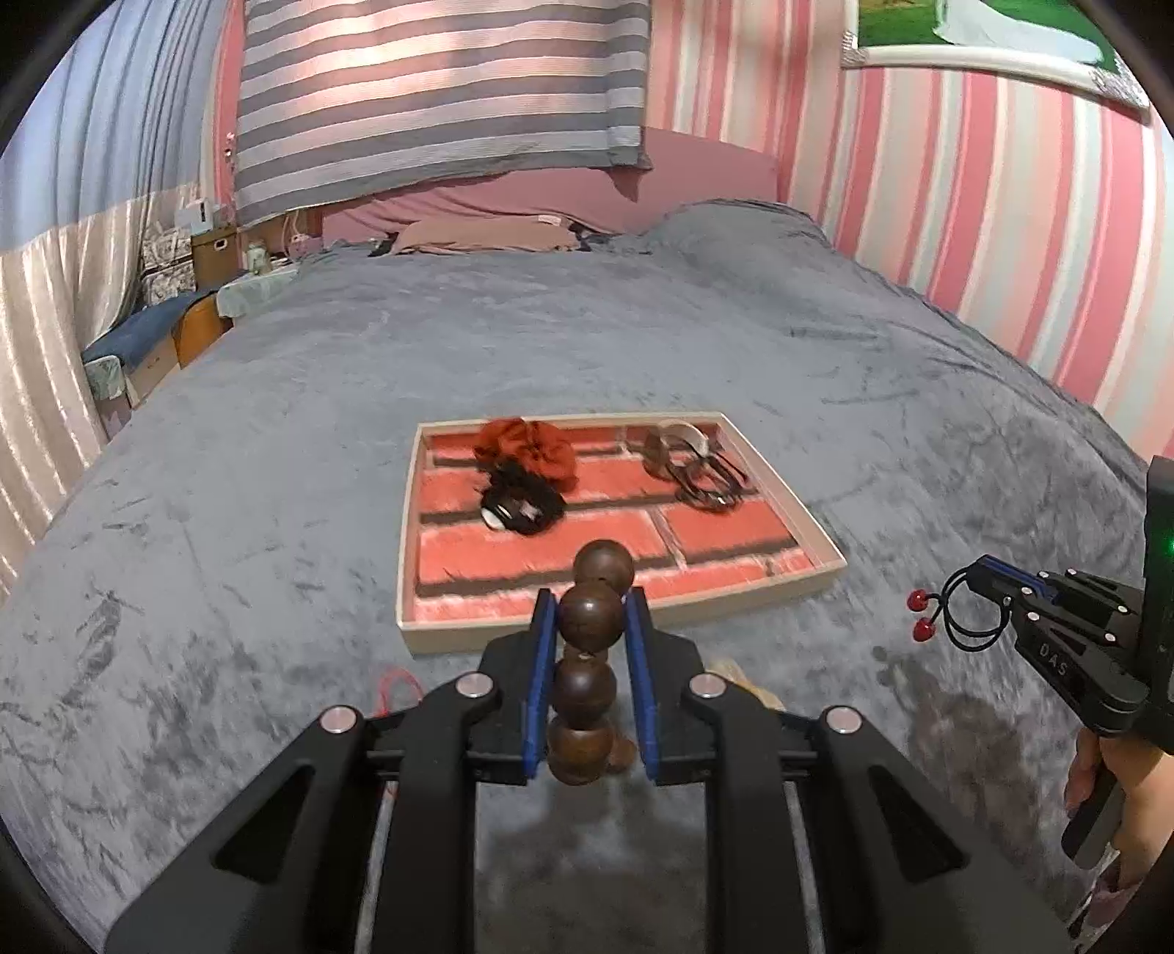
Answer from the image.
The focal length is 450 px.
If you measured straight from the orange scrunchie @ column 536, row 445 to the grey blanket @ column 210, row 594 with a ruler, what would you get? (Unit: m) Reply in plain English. The real-world distance between the orange scrunchie @ column 536, row 445 and the grey blanket @ column 210, row 594 is approximately 0.326m.
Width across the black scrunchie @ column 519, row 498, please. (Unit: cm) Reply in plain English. The physical width of the black scrunchie @ column 519, row 498 comes out to 6.2cm.
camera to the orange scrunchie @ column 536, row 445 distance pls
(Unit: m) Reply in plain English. The depth of the orange scrunchie @ column 536, row 445 is 0.418m.
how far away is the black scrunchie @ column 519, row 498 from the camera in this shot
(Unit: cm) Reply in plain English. The black scrunchie @ column 519, row 498 is at a depth of 37.2cm.
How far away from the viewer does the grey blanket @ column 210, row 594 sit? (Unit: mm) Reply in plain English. The grey blanket @ column 210, row 594 has a depth from the camera of 262mm.
